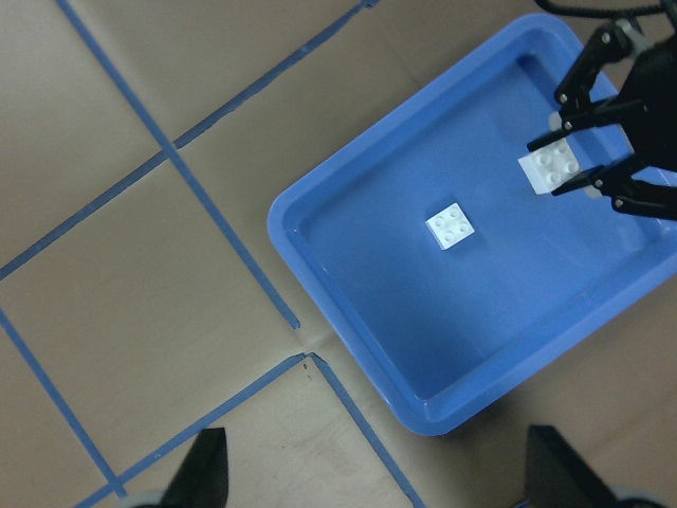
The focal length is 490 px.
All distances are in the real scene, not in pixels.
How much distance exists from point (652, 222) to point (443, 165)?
208mm

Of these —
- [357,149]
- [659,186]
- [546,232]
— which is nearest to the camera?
[659,186]

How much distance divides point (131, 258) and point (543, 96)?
0.45 metres

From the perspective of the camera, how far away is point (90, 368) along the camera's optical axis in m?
0.50

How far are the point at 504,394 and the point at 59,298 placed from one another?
452 mm

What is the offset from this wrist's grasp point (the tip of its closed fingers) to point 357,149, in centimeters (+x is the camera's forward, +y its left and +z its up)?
(29.3, -0.1, 15.4)

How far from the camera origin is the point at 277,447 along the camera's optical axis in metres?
0.49

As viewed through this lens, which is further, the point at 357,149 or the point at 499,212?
the point at 499,212

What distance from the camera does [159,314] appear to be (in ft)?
1.64

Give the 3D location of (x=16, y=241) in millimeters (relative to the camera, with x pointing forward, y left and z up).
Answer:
(506, 339, 12)

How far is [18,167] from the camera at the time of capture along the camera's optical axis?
0.51m

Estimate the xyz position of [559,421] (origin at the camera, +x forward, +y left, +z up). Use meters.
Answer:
(0.482, -0.213, -0.166)

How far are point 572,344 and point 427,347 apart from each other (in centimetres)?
13.3

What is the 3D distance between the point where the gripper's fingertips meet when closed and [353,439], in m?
0.35

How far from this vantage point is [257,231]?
49.8cm

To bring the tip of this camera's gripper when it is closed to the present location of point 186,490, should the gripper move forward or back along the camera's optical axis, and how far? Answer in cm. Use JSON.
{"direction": "back", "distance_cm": 4.9}

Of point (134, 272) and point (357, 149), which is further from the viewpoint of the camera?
point (134, 272)

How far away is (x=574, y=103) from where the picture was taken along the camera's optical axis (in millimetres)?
347

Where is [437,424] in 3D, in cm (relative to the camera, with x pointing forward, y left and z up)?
(45.2, -8.7, -15.8)

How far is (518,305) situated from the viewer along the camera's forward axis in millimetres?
484

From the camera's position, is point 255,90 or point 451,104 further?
point 255,90

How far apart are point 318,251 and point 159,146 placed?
19.7 centimetres

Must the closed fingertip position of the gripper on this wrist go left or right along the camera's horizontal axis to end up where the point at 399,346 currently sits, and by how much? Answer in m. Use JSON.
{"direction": "right", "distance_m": 0.044}

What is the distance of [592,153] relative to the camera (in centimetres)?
44.2

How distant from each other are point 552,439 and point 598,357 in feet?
1.31

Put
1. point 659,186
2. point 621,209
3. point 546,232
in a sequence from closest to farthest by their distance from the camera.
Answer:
point 659,186 → point 621,209 → point 546,232

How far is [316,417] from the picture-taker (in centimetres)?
49.2
